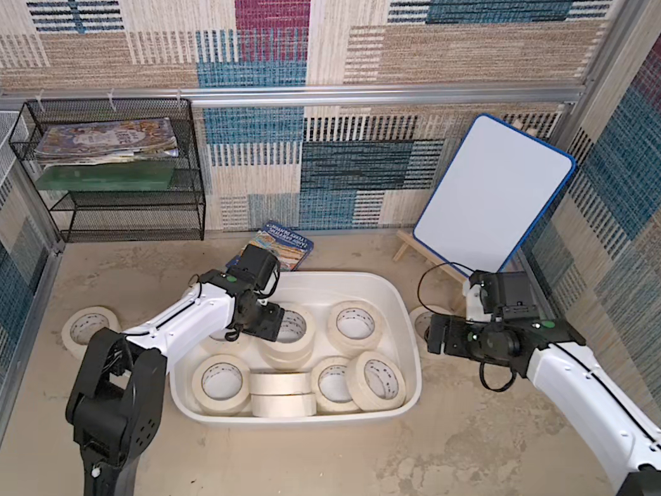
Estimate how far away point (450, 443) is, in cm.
89.2
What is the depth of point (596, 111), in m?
0.97
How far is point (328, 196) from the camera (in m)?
1.20
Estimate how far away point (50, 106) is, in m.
0.95
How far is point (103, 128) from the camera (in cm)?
92.7
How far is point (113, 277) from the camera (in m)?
1.17
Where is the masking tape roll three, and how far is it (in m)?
(354, 326), 1.050 m
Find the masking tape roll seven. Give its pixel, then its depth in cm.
(279, 382), 87.1 cm
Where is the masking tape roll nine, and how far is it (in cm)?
(331, 392), 94.3 cm
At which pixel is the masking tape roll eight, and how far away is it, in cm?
(262, 404), 85.2 cm
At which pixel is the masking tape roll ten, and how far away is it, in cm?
(375, 381), 95.9 cm
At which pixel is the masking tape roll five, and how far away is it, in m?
(221, 383), 0.973 m
